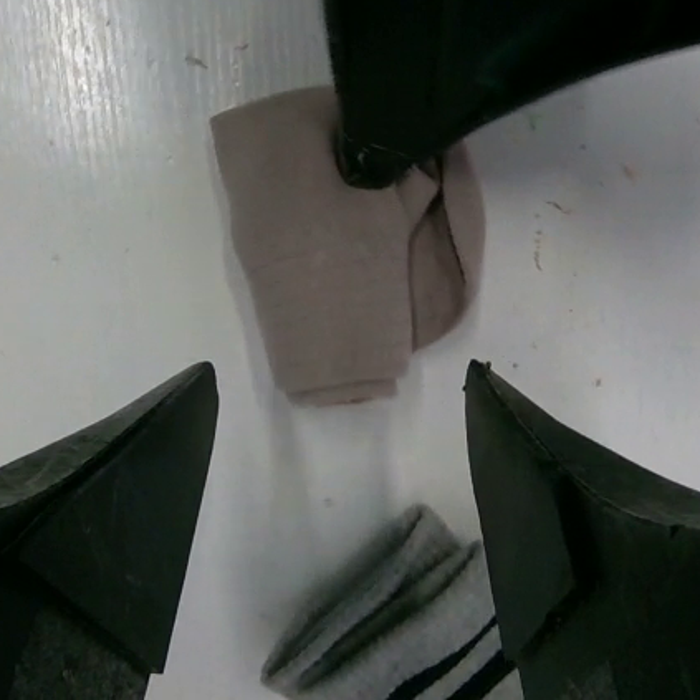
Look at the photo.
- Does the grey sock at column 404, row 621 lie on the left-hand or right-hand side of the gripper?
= right
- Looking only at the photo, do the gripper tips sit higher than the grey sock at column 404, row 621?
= yes
